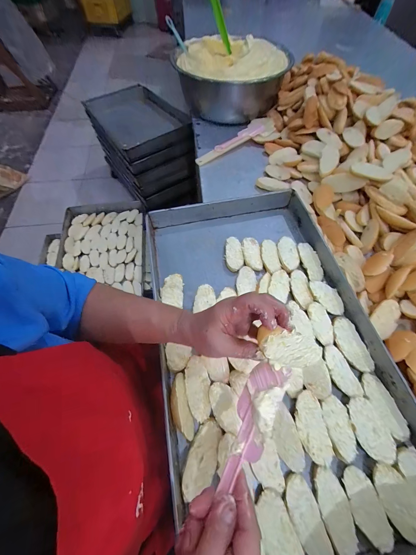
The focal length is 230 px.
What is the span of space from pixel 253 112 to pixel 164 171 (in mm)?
551

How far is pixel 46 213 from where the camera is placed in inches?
60.28

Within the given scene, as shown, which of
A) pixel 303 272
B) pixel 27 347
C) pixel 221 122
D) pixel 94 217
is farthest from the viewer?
pixel 94 217

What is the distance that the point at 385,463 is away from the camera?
313mm

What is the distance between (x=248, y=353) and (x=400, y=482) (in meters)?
0.284

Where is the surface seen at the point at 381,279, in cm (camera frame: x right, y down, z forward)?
(34.6, 0.3, 45.1)

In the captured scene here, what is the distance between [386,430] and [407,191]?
0.508 meters

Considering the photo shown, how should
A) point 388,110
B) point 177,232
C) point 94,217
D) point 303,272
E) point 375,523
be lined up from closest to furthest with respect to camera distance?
1. point 375,523
2. point 303,272
3. point 177,232
4. point 388,110
5. point 94,217

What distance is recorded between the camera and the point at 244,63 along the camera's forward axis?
661mm

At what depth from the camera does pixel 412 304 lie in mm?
423

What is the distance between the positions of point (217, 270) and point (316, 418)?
0.312 m

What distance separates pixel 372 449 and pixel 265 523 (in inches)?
7.11

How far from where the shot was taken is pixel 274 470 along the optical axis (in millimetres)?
319

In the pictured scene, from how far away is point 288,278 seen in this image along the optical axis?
0.464 metres

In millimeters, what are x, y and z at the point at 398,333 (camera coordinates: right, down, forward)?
(332, 97, 393)

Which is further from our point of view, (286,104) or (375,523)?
(286,104)

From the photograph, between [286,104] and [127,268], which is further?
[127,268]

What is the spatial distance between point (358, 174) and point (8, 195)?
2054 mm

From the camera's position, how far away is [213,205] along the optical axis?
21.02 inches

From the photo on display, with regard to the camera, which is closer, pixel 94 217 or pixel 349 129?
pixel 349 129

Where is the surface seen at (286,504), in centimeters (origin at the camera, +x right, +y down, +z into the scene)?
(10.5, 30.4, 30.1)

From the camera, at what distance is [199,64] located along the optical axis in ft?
2.226

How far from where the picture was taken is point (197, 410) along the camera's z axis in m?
0.353
